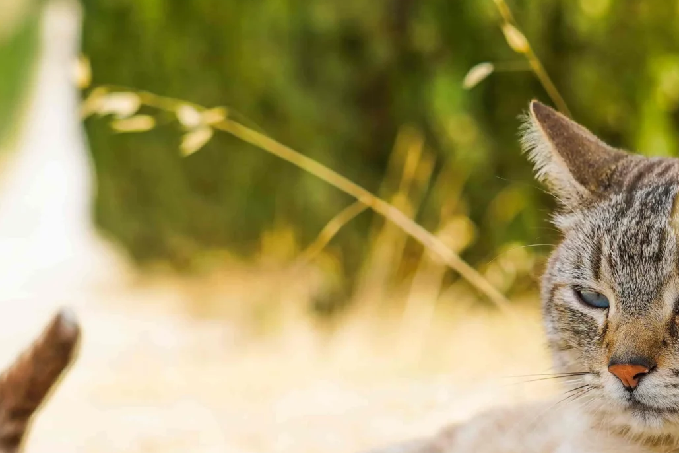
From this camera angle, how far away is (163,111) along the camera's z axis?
14078 mm

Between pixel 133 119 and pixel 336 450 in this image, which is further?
pixel 336 450

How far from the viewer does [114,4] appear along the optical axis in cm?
1648

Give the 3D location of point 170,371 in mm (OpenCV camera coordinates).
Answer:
(-1011, 878, 8242)

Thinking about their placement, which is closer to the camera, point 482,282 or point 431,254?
point 482,282

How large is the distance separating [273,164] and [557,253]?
7.42 m

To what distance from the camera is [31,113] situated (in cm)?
4098

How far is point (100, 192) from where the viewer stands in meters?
17.9

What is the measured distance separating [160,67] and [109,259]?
654 cm

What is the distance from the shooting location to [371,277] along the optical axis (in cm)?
734

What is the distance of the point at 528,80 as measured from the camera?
265 inches

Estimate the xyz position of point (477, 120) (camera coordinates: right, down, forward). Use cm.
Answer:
(69, -53, 669)

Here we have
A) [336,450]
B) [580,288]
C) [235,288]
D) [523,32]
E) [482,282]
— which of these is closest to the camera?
[580,288]

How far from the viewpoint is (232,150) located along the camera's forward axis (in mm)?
11348

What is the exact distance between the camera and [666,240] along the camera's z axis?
8.08 ft

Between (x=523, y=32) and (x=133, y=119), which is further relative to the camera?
(x=523, y=32)

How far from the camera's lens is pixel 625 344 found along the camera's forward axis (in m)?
2.39

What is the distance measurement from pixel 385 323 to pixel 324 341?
547 millimetres

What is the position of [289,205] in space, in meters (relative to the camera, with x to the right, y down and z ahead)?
(-0.34, -0.15, 9.48)

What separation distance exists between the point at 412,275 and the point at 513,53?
1508 millimetres

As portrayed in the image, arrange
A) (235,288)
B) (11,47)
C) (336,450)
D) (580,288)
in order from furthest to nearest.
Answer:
(11,47) > (235,288) > (336,450) > (580,288)

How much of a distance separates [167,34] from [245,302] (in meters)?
4.37

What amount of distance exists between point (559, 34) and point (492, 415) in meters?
3.71
